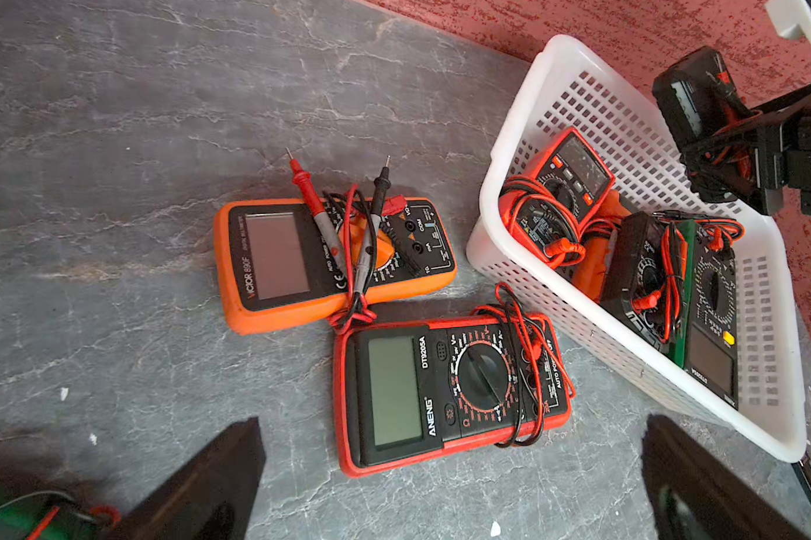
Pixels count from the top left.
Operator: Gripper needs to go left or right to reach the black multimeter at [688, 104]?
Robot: right
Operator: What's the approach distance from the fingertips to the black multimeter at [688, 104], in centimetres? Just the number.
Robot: 25.8
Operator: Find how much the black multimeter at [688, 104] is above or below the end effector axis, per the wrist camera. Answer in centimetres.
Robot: 1.9 up
